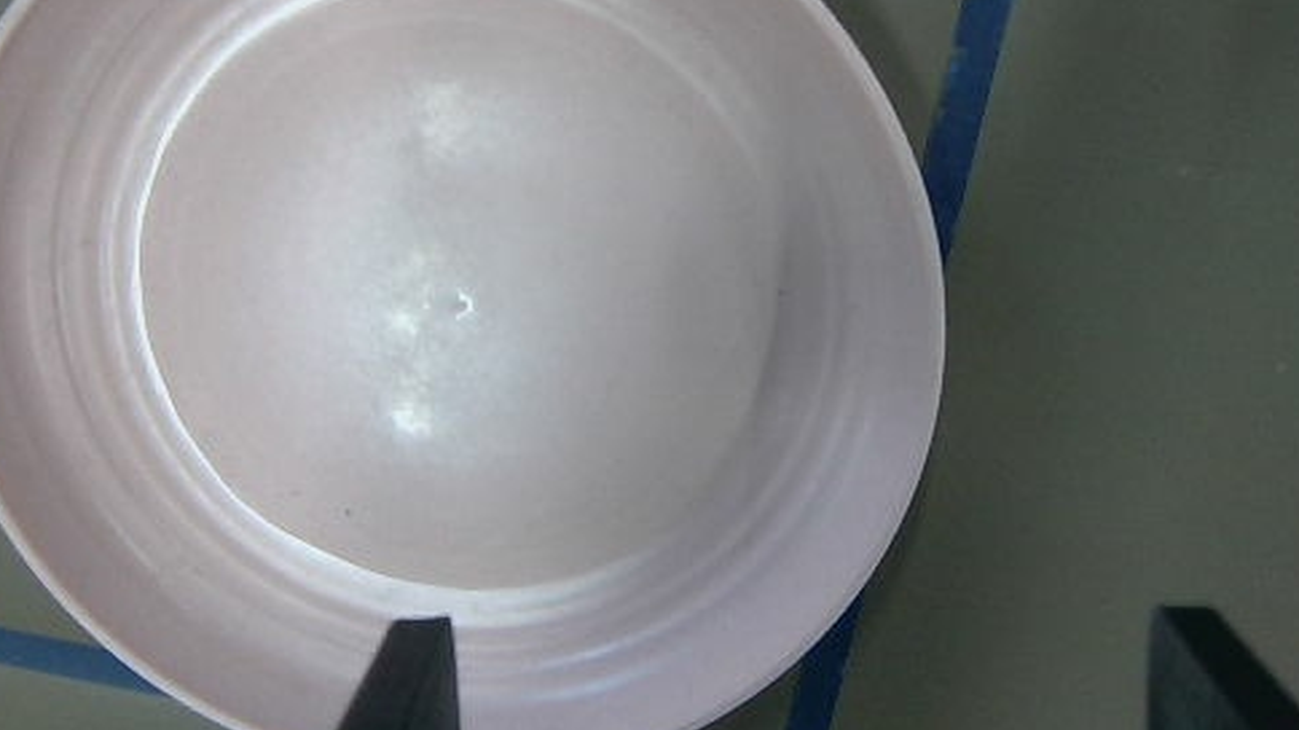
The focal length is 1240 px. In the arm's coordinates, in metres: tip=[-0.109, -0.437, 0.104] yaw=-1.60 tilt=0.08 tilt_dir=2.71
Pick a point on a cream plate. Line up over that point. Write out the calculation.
Cream plate: at (433, 221)
Spot straight below the gripper: (776, 376)
Gap right in the picture ≈ -0.072 m
Gap up in the picture ≈ 0.036 m
Picture right, in the arm's axes = (cos(yaw), sin(yaw)) = (cos(-1.60), sin(-1.60)) = (-0.029, -1.000)
Picture up, in the arm's axes = (-sin(yaw), cos(yaw)) = (1.000, -0.029)
Move = gap right × picture right + gap up × picture up = -0.072 × (-0.029, -1.000) + 0.036 × (1.000, -0.029) = (0.038, 0.071) m
Target = tip + move = (-0.109, -0.437) + (0.038, 0.071) = (-0.071, -0.366) m
Length of the move = √(0.038² + 0.071²) = 0.081 m
Lined up already (within 0.02 m)? 0.081 ≥ 0.02, so no
